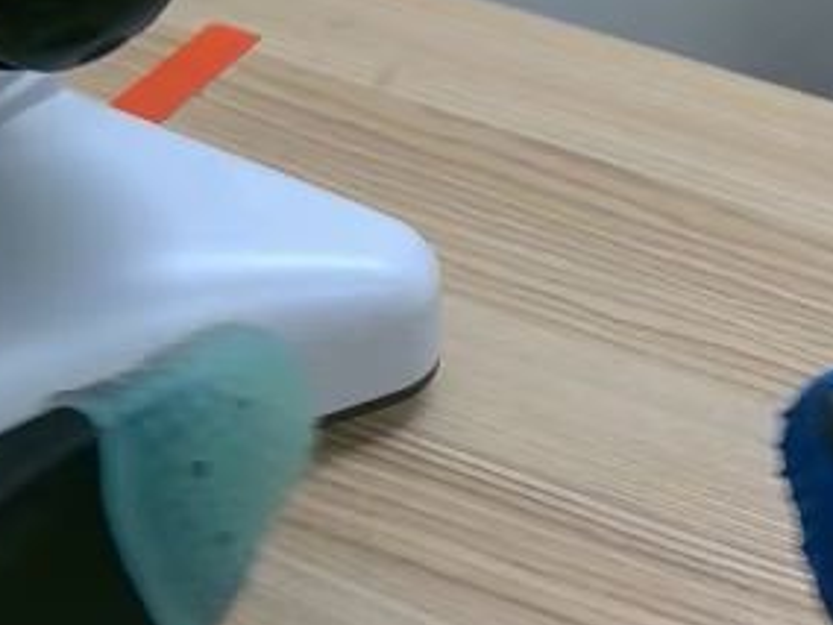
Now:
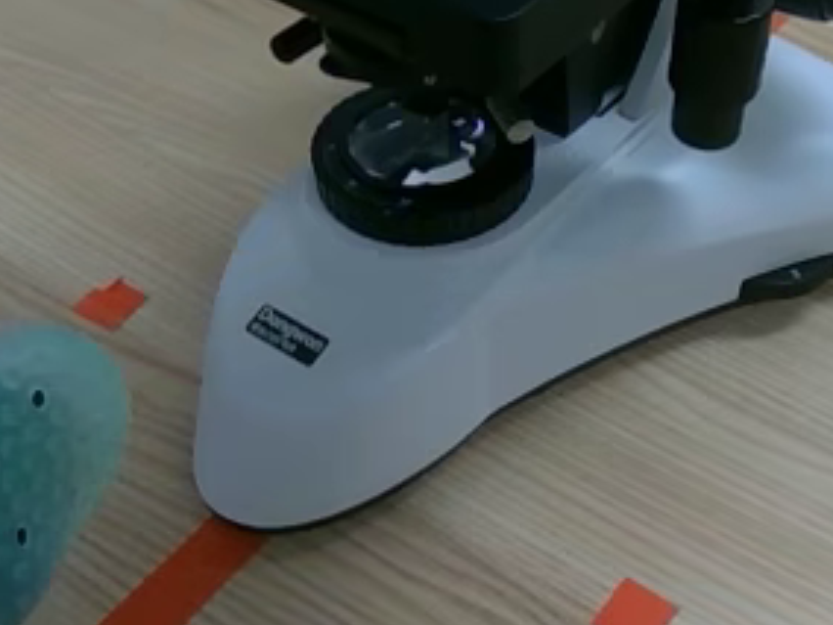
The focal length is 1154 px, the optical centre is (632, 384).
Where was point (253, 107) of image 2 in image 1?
out of view
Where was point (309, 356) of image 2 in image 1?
out of view
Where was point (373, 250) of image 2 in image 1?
out of view
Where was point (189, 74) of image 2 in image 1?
out of view
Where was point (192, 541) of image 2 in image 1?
out of view
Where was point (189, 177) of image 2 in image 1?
out of view
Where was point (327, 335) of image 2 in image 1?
out of view
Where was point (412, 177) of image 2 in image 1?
out of view
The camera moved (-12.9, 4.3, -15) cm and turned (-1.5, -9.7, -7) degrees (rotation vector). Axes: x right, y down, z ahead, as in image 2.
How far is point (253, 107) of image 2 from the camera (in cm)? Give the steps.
Same point in image 1: out of view, so can't triangulate
Depth by eye ≈ 47.5 cm
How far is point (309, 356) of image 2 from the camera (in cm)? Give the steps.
Same point in image 1: out of view, so can't triangulate
Depth by eye ≈ 31.9 cm
